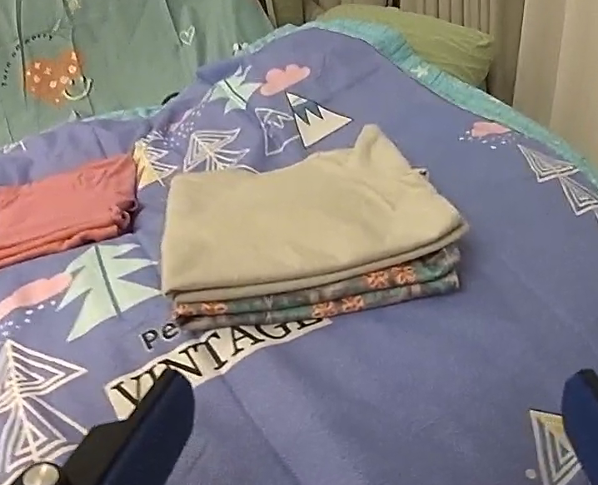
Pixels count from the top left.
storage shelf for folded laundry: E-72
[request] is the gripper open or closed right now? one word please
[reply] open
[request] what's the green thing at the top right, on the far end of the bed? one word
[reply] pillow
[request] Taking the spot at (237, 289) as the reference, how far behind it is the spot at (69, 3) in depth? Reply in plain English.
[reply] Around 70.1cm deeper.
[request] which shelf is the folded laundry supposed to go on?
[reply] shelf E-72
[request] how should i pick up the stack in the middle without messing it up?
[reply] support it from underneath, keep it level
